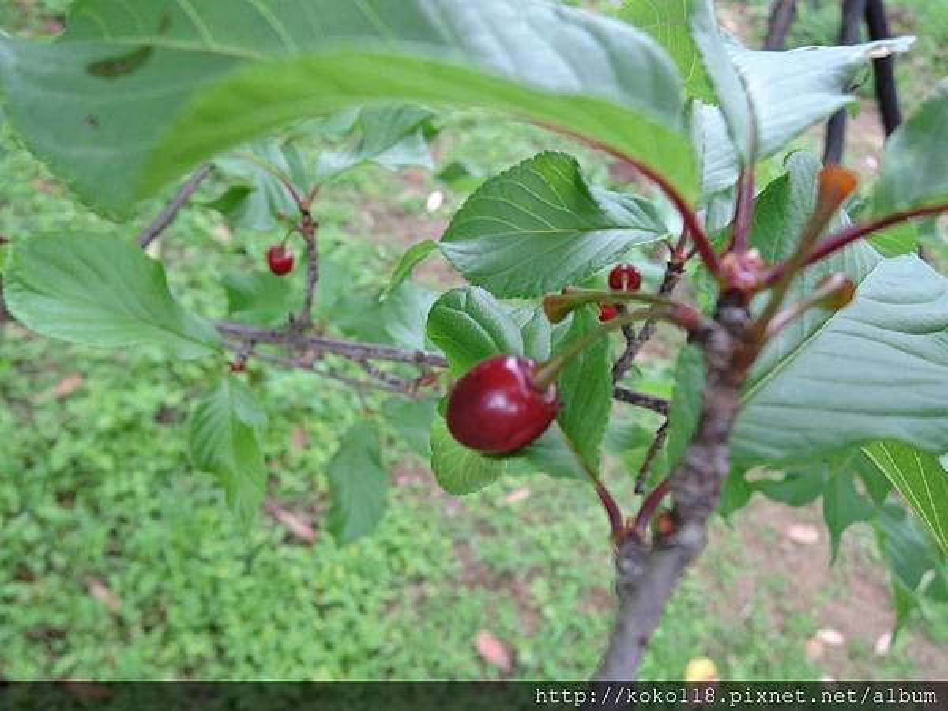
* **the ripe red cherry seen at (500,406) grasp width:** 13 millimetres
